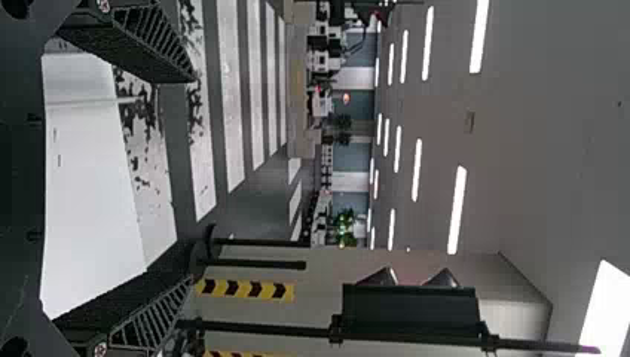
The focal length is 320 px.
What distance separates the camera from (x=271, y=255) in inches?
125.20

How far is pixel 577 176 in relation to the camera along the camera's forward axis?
2114 mm

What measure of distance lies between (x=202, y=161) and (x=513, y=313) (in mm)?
2653

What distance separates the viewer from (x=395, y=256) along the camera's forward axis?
3042mm

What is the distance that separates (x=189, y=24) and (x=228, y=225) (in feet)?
6.105

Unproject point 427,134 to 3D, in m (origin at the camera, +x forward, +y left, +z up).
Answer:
(5.832, -2.028, 0.767)

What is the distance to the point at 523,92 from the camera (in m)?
2.788

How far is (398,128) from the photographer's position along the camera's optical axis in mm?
8675

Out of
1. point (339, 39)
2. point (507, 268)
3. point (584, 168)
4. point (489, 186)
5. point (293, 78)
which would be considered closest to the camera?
point (584, 168)

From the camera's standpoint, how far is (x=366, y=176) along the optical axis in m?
14.023

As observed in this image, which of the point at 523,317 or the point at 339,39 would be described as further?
the point at 339,39

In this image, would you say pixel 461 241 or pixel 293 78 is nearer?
pixel 461 241

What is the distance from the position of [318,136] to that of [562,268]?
6842 millimetres

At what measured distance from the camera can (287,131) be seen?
662.1cm

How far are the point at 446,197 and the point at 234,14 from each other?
3634mm

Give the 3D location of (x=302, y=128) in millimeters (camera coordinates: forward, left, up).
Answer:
(7017, 279, 1049)

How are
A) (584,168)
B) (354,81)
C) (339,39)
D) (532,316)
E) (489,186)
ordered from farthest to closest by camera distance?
1. (354,81)
2. (339,39)
3. (489,186)
4. (532,316)
5. (584,168)

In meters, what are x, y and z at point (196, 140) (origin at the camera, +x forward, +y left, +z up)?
(2.542, 0.935, 0.288)

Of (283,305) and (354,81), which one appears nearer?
(283,305)

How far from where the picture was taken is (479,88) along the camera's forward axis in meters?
3.709

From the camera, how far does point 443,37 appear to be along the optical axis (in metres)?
5.061

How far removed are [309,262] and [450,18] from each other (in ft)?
13.776

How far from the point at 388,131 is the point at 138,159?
925.7cm
